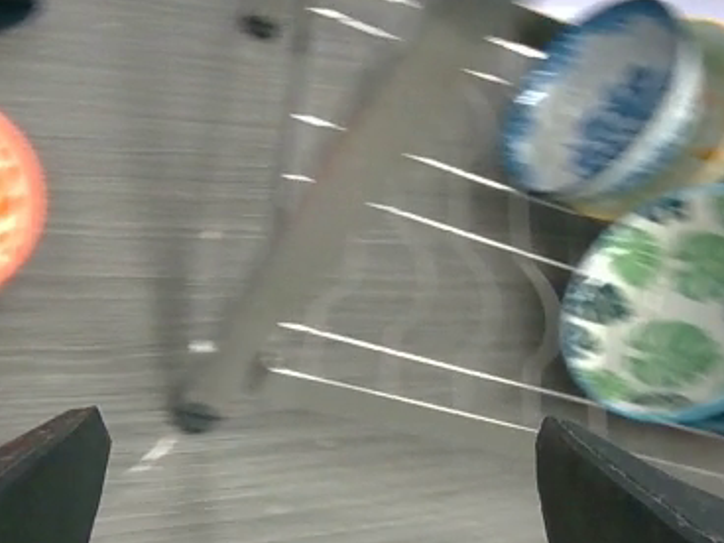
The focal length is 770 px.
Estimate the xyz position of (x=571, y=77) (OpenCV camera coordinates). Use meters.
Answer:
(0.125, -0.115, 0.478)

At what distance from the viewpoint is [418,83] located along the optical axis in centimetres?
18.3

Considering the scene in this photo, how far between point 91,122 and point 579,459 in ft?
1.160

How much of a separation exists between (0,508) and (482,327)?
0.366 meters

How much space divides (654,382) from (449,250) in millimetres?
136

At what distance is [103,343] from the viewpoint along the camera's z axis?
1.147ft

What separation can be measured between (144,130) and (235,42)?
96 mm

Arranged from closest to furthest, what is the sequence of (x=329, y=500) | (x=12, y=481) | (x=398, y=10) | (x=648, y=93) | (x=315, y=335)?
(x=12, y=481), (x=329, y=500), (x=315, y=335), (x=648, y=93), (x=398, y=10)

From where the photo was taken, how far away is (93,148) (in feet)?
1.317

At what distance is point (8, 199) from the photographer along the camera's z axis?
319mm

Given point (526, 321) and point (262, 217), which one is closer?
point (262, 217)

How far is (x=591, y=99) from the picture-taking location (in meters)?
0.479

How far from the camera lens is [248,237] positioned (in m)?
0.412

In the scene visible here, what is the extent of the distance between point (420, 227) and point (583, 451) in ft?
1.129

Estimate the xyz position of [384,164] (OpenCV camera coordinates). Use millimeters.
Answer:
(6, -28, 204)

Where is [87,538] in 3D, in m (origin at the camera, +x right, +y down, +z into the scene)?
(-0.050, 0.049, 0.135)

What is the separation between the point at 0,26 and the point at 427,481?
32.7 centimetres

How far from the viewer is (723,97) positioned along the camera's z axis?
0.409 m

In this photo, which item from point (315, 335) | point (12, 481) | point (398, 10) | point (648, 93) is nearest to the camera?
point (12, 481)

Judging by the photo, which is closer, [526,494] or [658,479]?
[658,479]

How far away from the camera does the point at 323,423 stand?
0.373 meters

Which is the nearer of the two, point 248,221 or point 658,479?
point 658,479

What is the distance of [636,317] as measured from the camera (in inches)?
16.74
